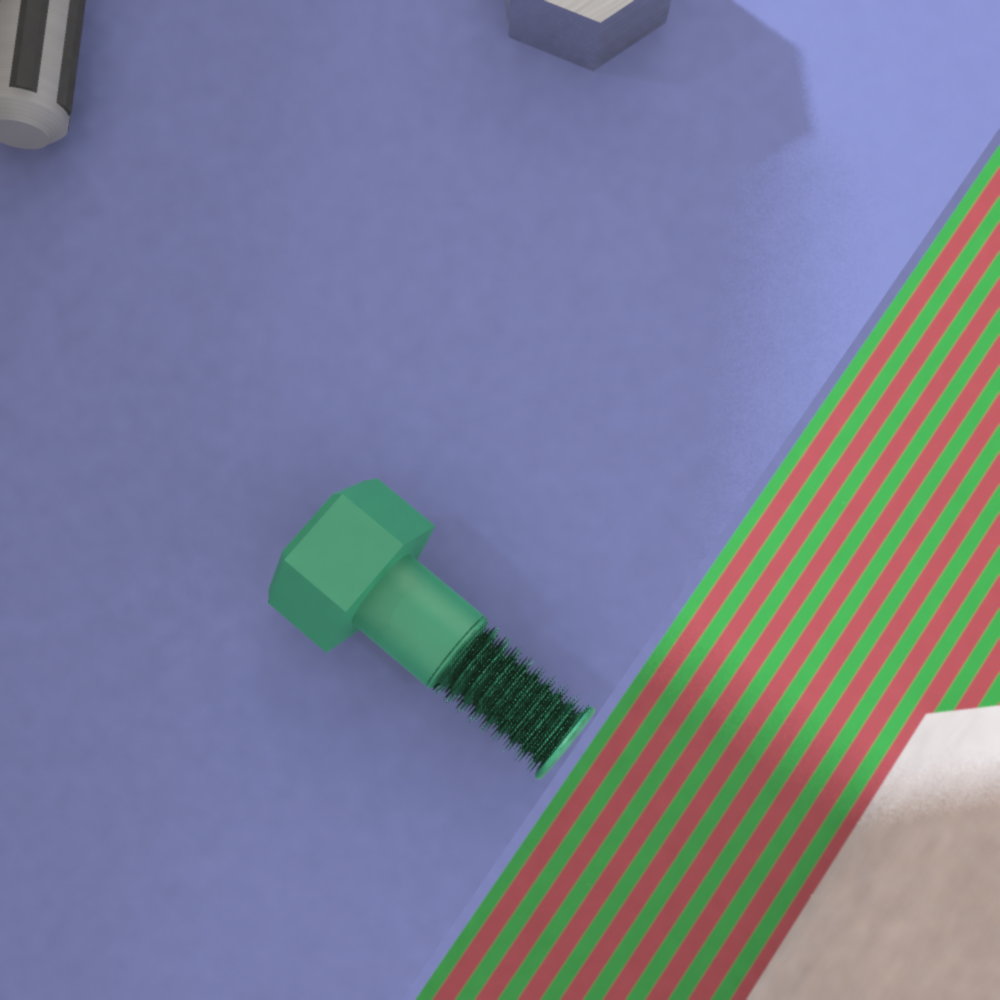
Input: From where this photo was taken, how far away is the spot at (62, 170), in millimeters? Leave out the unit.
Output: 244
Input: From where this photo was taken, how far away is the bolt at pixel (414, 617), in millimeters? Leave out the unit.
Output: 206
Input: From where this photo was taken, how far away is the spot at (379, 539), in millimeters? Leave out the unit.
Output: 203
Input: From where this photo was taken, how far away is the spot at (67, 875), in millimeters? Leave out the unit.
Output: 216
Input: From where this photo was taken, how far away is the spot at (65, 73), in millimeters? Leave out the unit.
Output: 235
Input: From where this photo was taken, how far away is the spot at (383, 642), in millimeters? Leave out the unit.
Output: 209
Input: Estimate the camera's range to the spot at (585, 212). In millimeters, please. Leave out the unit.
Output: 243
